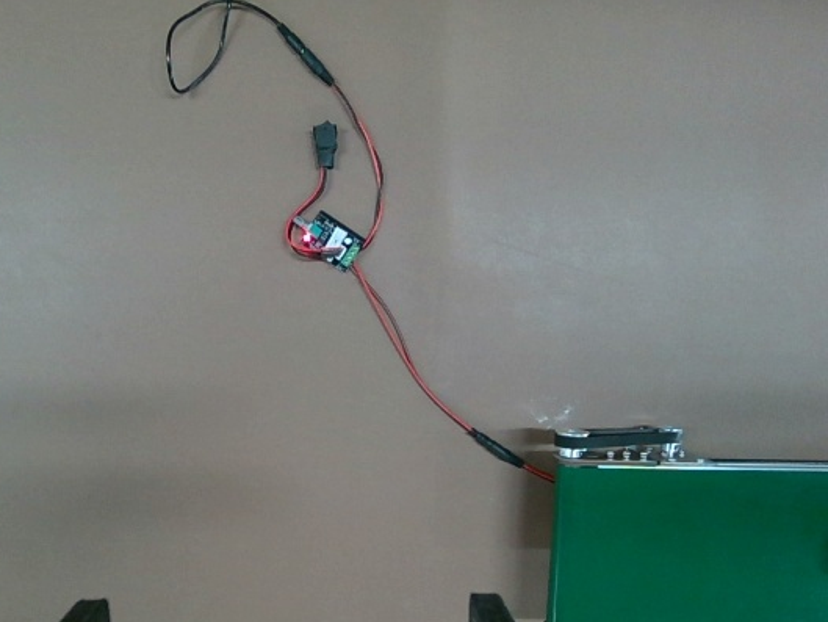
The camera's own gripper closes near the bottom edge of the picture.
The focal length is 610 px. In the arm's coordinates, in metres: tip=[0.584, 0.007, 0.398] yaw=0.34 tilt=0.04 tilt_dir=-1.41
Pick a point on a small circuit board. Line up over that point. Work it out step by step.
Small circuit board: at (329, 234)
Where the gripper would land: (324, 395)
Offset right in the image ≈ 0.008 m
Offset up in the image ≈ 0.146 m
Image right, in the arm's axes = (cos(yaw), sin(yaw)) = (cos(0.34), sin(0.34)) = (0.943, 0.333)
Image up, in the arm's axes = (-sin(yaw), cos(yaw)) = (-0.333, 0.943)
Move = offset right * image right + offset up * image up = 0.008 * (0.943, 0.333) + 0.146 * (-0.333, 0.943) = (-0.041, 0.140) m
Target = tip + move = (0.584, 0.007) + (-0.041, 0.140) = (0.543, 0.147) m
Distance to move = sqrt((-0.041)^2 + 0.140^2) = 0.146 m
Lined up before the move (within 0.02 m)? 0.146 >= 0.02, so no
